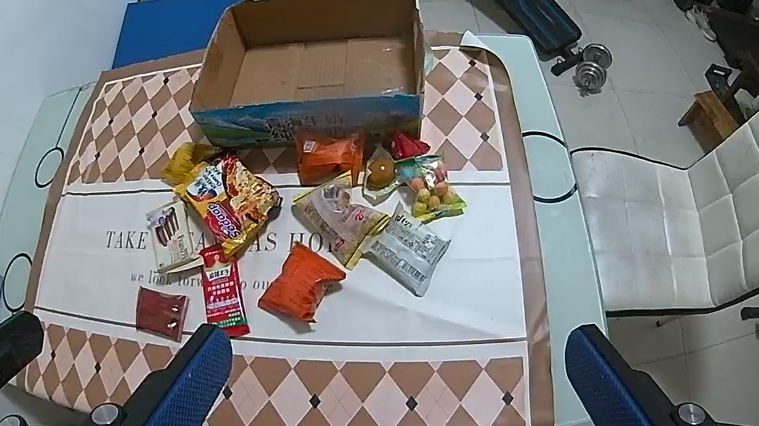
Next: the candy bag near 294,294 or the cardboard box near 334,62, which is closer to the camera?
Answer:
the candy bag
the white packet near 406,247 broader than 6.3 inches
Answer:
no
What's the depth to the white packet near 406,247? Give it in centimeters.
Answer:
About 53.3 centimeters from the camera.
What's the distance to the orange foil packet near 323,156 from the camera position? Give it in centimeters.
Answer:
That's 56.4 centimeters.
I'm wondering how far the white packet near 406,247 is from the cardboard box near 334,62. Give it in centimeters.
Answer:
Straight line: 37.7 centimeters.
